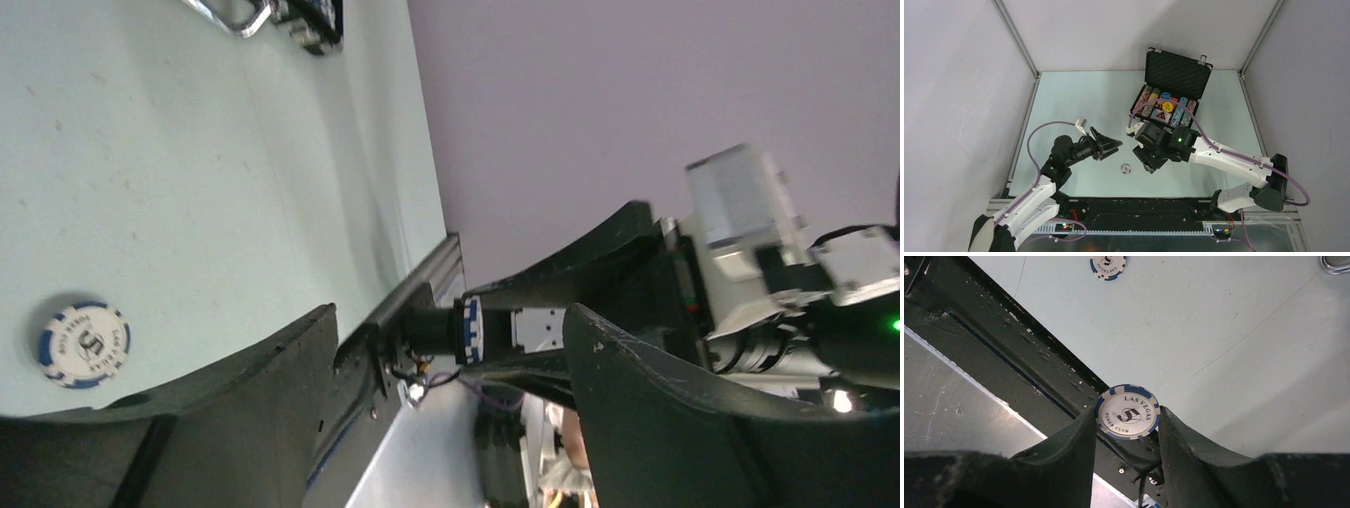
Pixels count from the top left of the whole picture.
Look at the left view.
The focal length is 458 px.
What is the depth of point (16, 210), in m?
0.200
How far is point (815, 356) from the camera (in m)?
0.218
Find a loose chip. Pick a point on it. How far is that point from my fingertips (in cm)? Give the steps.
Where the fingertips would meet: pixel (448, 313), depth ≈ 14.9 cm
Loose chip: pixel (82, 343), depth ≈ 21.7 cm
Forward = object depth − fingertip depth = 21.7 − 14.9 = 6.8 cm
Right of the fingertips ≈ -17.6 cm
Down from the fingertips ≈ 2.4 cm
Total distance = √(forward² + right² + down²) = √(6.8² + (-17.6)² + 2.4²) = 19.0 cm
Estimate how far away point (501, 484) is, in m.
0.881
